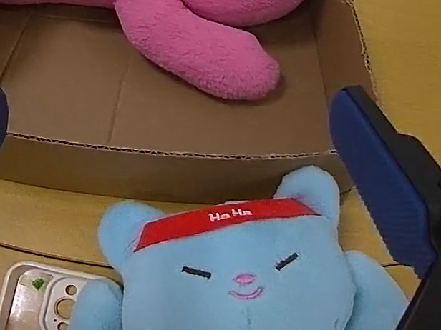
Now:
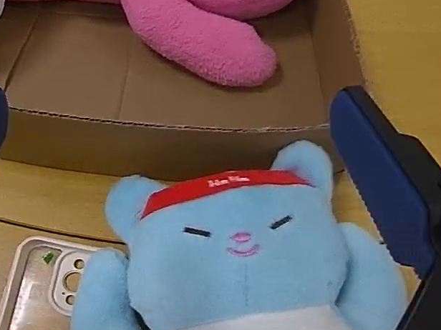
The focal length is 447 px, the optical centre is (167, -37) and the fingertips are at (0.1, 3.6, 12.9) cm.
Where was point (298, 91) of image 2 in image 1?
[302, 105]
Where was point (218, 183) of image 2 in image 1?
[219, 218]
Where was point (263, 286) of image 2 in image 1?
out of view
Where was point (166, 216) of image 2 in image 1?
[163, 252]
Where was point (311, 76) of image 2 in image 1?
[316, 88]
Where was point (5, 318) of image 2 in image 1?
out of view
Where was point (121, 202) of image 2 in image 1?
[114, 230]
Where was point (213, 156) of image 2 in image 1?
[213, 181]
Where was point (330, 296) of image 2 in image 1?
out of view
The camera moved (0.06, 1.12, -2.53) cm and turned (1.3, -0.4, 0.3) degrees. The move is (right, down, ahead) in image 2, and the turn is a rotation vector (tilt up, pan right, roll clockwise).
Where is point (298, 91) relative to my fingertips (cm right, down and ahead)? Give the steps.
In image 1: (302, 105)
Lens distortion: large, but it mostly cancels out here
With the camera's turn undone = (302, 105) rotated by (-1.3, 0.4, -0.3) degrees = (307, 116)
Shift in y = 116 - 91 = 25 px
Pixels from centre = 116 - (-37) = 153 px
Depth = (focal length * move down - pixels from centre * move ahead) / shift = (447 * 1.12 - 153 * (-2.53)) / 25 = (500.64 - (-387.09)) / 25 = 887.73 / 25 = 35.5 cm
Right of the camera ~ 11.0 cm
Down from the camera ~ 10.9 cm
Offset = (right, down, depth) - fingertips = (11.0, 10.9, 35.5) - (0.1, 3.6, 12.9) = (10.9, 7.3, 22.6) cm
Would the fingertips close on that exact spot? no
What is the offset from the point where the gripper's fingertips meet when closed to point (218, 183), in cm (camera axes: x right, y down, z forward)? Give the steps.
In image 1: (219, 218)
Lens distortion: too large to triangulate
Estimated depth ~ 20.7 cm
Right of the camera ~ 2.6 cm
Down from the camera ~ 11.3 cm
Offset = (right, down, depth) - fingertips = (2.6, 11.3, 20.7) - (0.1, 3.6, 12.9) = (2.5, 7.7, 7.8) cm
Would the fingertips close on that exact spot? no
